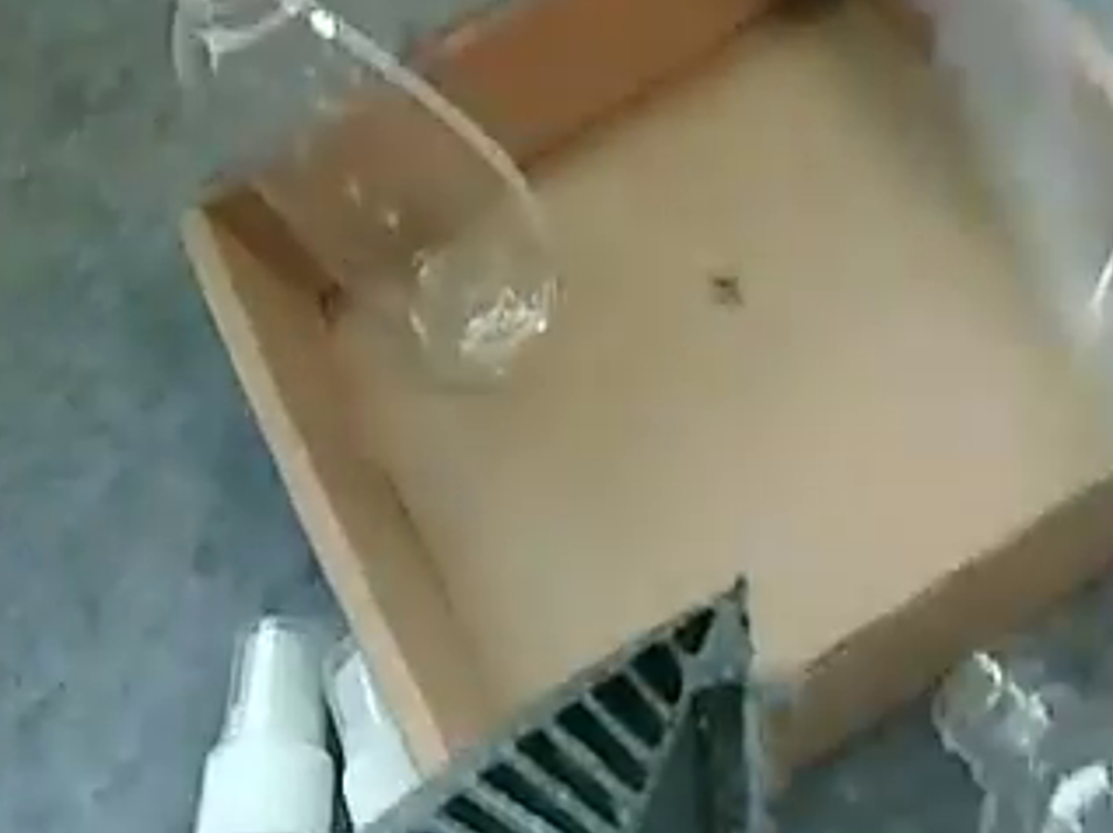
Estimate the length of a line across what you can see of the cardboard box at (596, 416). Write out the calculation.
Actual span ≈ 14.6 cm
Opposite edges: (333, 583), (972, 178)
Span in pixels = √((972 - 333)² + (583 - 178)²) = 757 px
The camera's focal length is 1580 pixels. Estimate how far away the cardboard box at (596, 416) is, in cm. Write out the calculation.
Distance from the camera = focal length · actual span / span in pixels = 1580 · 14.6 / 757 = 30.5 cm
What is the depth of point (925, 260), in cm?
31.1
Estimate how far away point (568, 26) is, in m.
0.32
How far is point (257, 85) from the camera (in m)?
0.25
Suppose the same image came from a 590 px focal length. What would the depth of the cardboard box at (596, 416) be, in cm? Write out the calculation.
Distance from the camera = focal length · actual span / span in pixels = 590 · 14.6 / 757 = 11.4 cm
